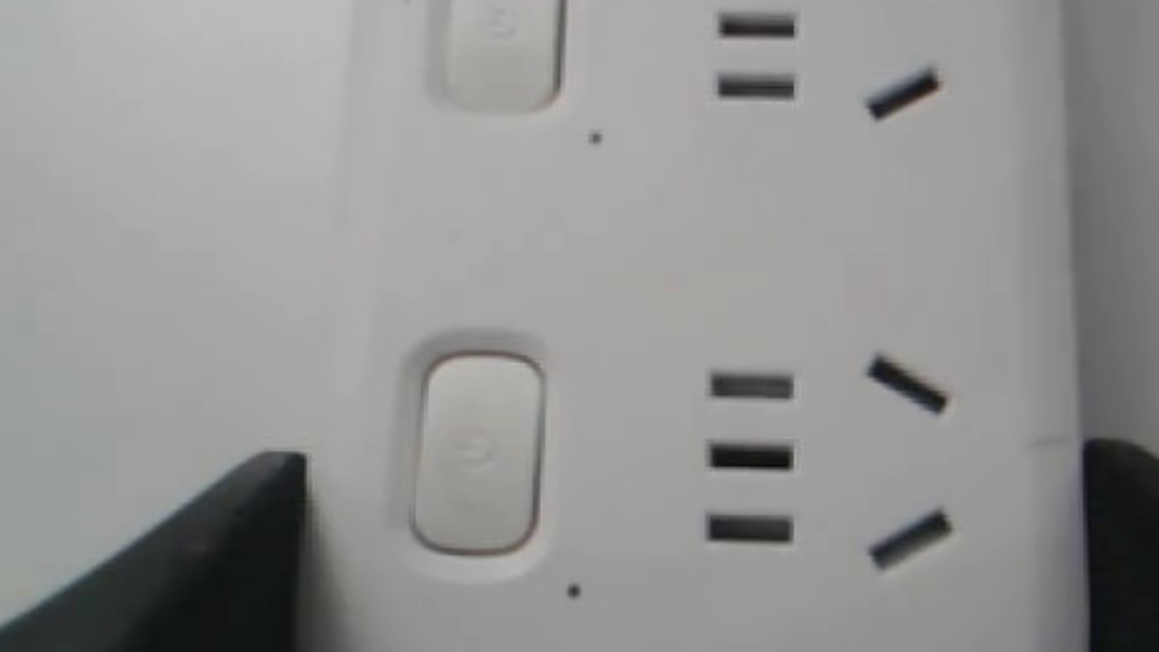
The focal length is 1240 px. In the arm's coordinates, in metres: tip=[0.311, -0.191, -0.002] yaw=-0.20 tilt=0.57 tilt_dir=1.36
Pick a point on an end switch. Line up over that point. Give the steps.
End switch: at (478, 450)
Spot straight below the gripper: (693, 580)
Error right in the image: about -0.019 m
Error up in the image: about 0.012 m
Image right, in the arm's axes = (cos(yaw), sin(yaw)) = (cos(-0.20), sin(-0.20)) = (0.980, -0.199)
Image up, in the arm's axes = (-sin(yaw), cos(yaw)) = (0.199, 0.980)
Move = error right * image right + error up * image up = -0.019 * (0.980, -0.199) + 0.012 * (0.199, 0.980) = (-0.016, 0.016) m
Goal = tip + move = (0.311, -0.191) + (-0.016, 0.016) = (0.295, -0.175) m
Length of the move = sqrt((-0.016)^2 + 0.016^2) = 0.023 m
Lined up before the move (within 0.02 m)? 0.023 >= 0.02, so no
